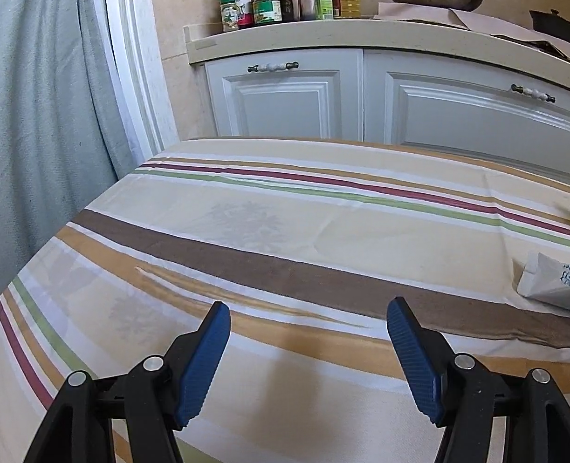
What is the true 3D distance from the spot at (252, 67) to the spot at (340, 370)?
24.7 in
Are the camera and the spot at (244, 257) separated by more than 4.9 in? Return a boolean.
True
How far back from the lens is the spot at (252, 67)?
22.4 in
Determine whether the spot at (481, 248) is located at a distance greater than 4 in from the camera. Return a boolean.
True
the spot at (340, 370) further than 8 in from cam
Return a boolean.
False
